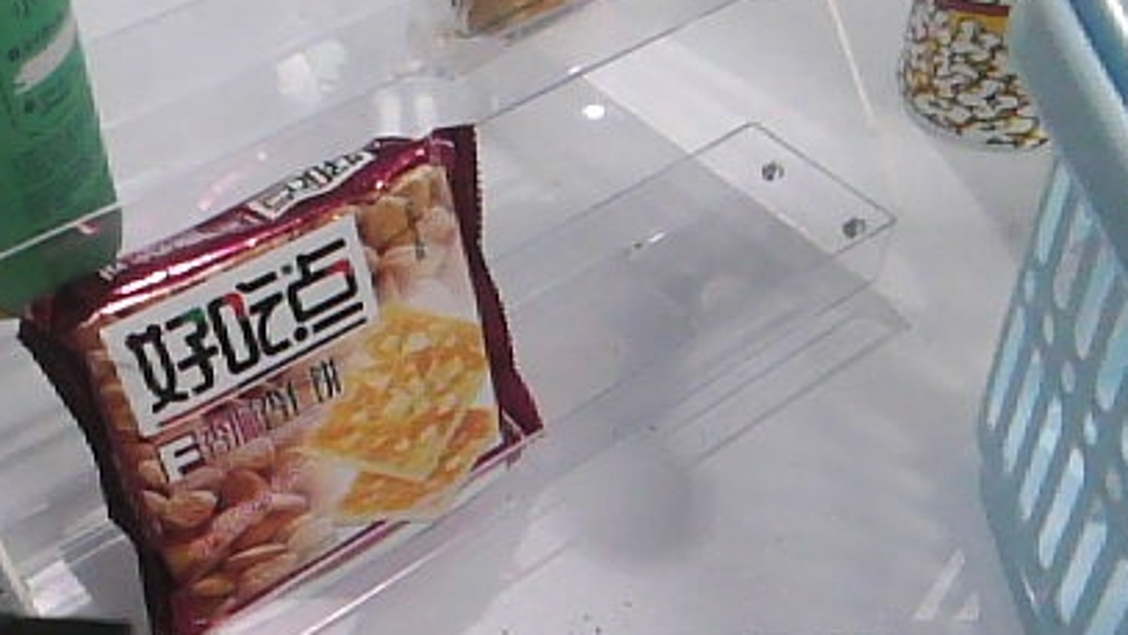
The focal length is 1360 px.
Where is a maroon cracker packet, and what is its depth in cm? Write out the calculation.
Position in the image: (292, 381)
Edge pixels: (101, 475), (493, 286)
Size in pixels = √((493 - 101)² + (475 - 286)²) = 435 px
Actual size ≈ 13.6 cm
Distance from the camera = focal length · actual size / size in pixels = 1360 · 13.6 / 435 = 42.5 cm
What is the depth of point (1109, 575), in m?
0.371
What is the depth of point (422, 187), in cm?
40.1
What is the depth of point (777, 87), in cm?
63.6
